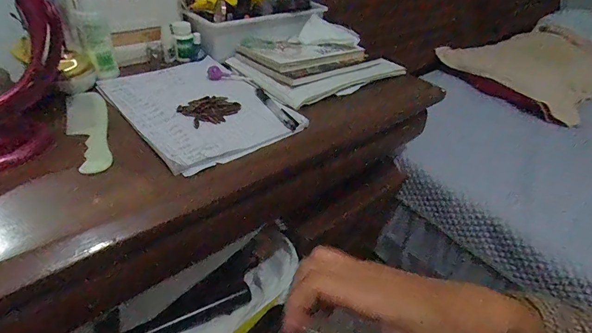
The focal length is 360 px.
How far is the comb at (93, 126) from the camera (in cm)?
48.3
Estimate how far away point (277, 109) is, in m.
0.551
